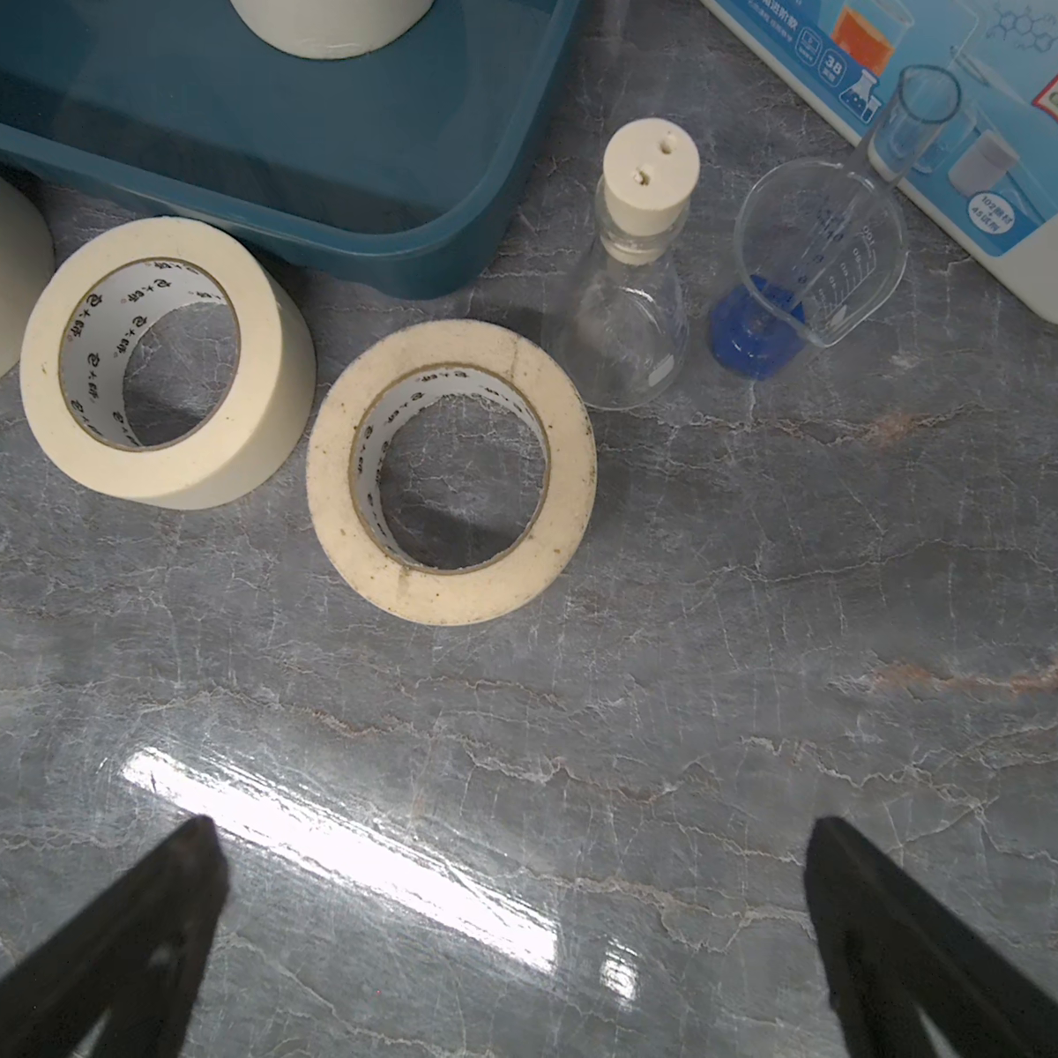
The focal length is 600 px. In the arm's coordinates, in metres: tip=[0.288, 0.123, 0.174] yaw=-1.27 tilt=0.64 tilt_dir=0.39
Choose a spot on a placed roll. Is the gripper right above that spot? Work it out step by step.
Placed roll: at (450, 358)
Where the gripper would land: (537, 711)
Error right in the picture ≈ -0.034 m
Error up in the picture ≈ 0.135 m
Picture right, in the arm's axes = (cos(yaw), sin(yaw)) = (cos(-1.27), sin(-1.27)) = (0.296, -0.955)
Picture up, in the arm's axes = (-sin(yaw), cos(yaw)) = (0.955, 0.296)
Move = error right × picture right + error up × picture up = -0.034 × (0.296, -0.955) + 0.135 × (0.955, 0.296) = (0.119, 0.072) m
Target = tip + move = (0.288, 0.123) + (0.119, 0.072) = (0.407, 0.195) m
Length of the move = √(0.119² + 0.072²) = 0.139 m
Lined up (within 0.02 m)? 0.139 ≥ 0.02, so no
